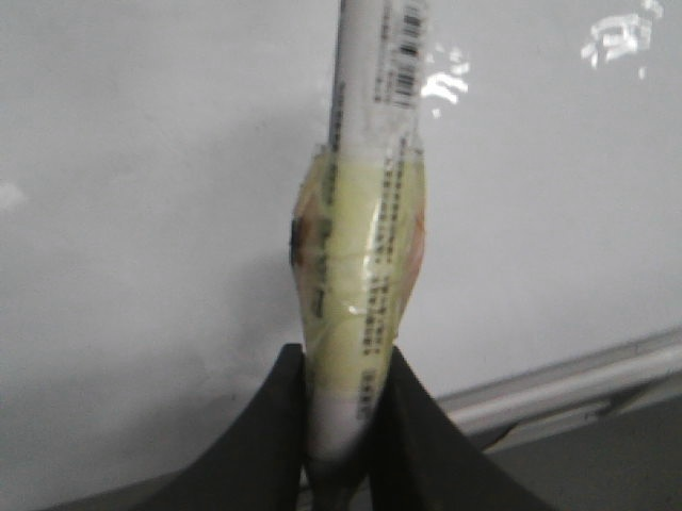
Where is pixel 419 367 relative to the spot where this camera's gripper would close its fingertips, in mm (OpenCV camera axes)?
(31, 20, 91)

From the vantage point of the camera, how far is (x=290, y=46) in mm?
163

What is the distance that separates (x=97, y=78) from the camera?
15.8 cm

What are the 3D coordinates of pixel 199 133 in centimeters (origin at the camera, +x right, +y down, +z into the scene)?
(-4.5, -3.2, 16.7)

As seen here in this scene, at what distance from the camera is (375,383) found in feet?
0.308

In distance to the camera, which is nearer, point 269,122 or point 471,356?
point 269,122

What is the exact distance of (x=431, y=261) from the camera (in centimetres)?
19.4

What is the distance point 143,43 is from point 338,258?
10.8 centimetres

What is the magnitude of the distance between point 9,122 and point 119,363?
0.285 ft

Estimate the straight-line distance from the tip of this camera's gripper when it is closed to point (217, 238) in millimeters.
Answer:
81

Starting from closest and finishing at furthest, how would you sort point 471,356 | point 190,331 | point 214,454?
1. point 214,454
2. point 190,331
3. point 471,356

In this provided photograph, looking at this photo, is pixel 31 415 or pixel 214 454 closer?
pixel 214 454

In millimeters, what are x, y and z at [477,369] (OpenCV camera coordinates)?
(55, 55, 212)

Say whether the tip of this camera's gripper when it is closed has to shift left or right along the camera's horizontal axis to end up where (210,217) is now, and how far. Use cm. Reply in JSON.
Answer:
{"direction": "left", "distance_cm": 4.3}

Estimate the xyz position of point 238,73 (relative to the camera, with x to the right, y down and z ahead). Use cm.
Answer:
(-3.2, -5.0, 16.3)

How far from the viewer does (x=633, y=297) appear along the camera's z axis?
214 mm

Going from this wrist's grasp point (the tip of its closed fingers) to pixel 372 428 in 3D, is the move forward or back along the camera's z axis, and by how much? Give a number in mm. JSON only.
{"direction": "back", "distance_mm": 19}

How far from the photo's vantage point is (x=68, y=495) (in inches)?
7.87

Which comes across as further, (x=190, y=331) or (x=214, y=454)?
(x=190, y=331)

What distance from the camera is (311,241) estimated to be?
9.3 centimetres

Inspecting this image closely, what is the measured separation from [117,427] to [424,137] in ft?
0.500

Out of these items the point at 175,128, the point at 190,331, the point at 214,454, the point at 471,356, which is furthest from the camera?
the point at 471,356

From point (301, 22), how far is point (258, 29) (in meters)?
0.013

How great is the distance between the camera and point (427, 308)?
0.200m

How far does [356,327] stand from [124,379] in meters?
0.132

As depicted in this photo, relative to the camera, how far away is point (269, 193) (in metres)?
0.176

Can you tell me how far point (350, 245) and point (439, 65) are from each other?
10.6 cm
